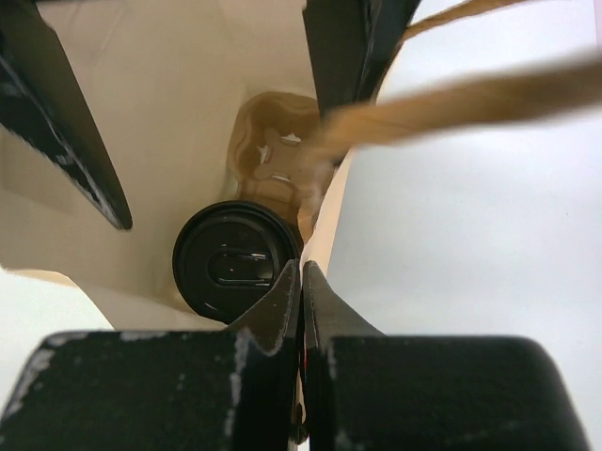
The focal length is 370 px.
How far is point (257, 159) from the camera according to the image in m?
0.394

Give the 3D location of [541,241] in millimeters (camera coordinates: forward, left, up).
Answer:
(456, -284, -19)

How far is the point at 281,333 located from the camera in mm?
81

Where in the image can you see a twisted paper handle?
(470, 99)

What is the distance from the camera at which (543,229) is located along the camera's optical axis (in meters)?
0.460

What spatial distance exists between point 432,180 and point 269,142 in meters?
0.198

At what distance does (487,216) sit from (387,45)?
371 mm

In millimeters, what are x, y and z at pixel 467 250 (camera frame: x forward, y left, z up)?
(437, -185, -29)

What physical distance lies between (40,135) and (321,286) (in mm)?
97

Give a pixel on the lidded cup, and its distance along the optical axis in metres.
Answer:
(236, 262), 0.269 metres

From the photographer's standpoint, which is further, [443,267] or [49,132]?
[443,267]

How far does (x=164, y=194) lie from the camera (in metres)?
0.309

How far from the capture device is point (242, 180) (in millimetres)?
388

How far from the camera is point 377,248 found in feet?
1.375

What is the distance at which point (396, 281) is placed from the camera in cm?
41.6

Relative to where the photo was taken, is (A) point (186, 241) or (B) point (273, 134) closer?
(A) point (186, 241)

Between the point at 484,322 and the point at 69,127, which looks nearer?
the point at 69,127

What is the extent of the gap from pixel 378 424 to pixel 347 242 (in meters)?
0.385

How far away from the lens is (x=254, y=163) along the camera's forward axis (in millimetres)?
393
